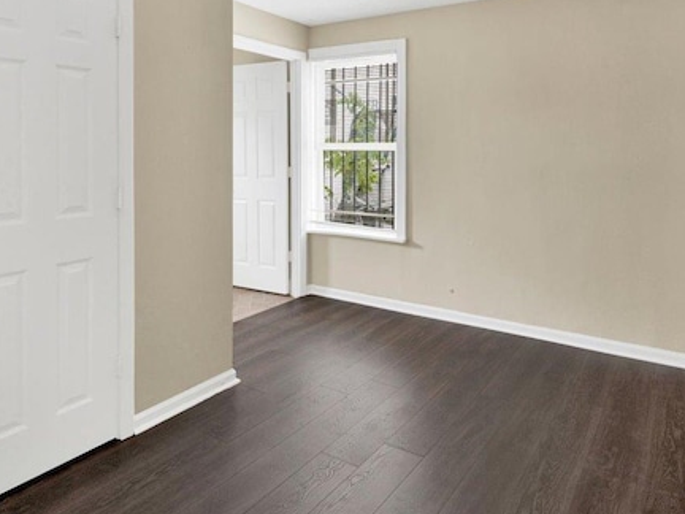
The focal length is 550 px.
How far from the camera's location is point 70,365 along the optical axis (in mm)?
2518

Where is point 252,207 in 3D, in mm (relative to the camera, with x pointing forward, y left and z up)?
(5386, 852, 487)

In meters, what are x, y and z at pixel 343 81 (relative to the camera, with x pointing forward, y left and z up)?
(4.99, -0.01, 1.60)

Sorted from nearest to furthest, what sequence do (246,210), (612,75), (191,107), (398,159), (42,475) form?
(42,475), (191,107), (612,75), (398,159), (246,210)

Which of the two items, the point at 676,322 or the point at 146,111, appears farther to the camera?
the point at 676,322

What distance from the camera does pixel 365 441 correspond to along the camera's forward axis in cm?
265

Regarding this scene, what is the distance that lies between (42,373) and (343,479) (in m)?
1.32

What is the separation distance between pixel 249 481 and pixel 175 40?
213 cm

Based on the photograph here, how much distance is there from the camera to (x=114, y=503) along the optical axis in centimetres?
226

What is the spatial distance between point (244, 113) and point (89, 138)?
118 inches

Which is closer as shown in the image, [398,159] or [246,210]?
[398,159]

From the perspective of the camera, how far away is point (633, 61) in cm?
338

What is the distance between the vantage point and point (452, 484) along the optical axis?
2297 mm

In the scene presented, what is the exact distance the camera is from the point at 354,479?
235 centimetres

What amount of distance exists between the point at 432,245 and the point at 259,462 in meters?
2.49

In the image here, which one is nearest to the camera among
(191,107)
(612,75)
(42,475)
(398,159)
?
(42,475)

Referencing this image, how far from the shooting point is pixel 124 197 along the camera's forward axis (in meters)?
2.66

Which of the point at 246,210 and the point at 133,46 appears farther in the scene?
the point at 246,210

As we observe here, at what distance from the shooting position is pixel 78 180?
8.12 ft

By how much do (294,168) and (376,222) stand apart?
90cm

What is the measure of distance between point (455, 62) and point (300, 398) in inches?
108

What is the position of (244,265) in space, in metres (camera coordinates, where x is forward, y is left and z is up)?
(5.57, 0.95, -0.08)

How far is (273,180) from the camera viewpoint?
5.20 meters
